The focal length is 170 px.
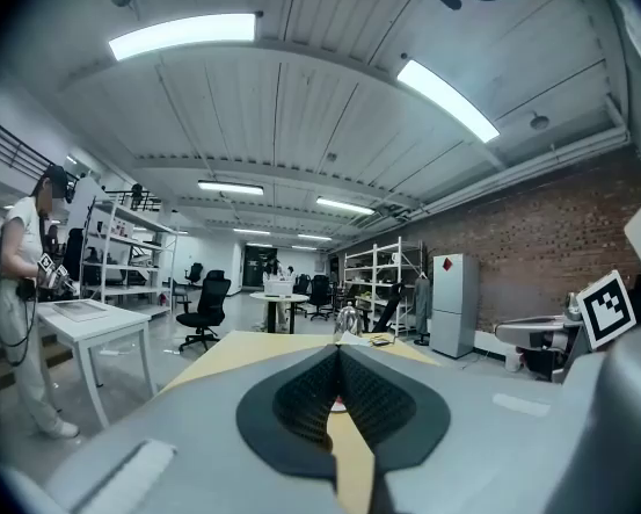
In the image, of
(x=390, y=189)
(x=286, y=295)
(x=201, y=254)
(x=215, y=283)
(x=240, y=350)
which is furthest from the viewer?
(x=201, y=254)

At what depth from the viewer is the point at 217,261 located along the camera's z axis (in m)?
5.095

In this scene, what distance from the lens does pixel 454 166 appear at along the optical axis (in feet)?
6.754

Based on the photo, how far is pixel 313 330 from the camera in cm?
334.5

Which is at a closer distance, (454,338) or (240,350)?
(240,350)

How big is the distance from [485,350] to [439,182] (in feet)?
9.377

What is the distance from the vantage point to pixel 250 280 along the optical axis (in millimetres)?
5268

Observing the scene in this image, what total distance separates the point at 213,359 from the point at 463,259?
273.3cm

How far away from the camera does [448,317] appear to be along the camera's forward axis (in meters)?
2.018

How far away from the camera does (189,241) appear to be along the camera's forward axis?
4.954 metres

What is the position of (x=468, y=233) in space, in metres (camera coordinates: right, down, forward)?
(2.436, -0.405, 2.309)

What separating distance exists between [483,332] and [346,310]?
102.79 inches

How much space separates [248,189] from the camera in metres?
2.742

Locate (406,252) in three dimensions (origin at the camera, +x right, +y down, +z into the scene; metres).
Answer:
(1.955, -0.115, 3.711)

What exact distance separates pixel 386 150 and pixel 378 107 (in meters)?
0.711

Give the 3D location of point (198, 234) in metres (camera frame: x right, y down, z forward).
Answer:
(-3.897, -0.718, 5.040)

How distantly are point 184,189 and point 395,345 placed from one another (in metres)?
4.736

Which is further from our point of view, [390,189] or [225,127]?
[390,189]

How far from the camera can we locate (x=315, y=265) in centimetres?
576.8

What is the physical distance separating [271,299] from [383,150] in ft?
8.523

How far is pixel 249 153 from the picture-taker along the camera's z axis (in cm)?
233.6

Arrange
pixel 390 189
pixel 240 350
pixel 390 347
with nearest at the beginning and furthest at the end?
pixel 240 350 → pixel 390 347 → pixel 390 189
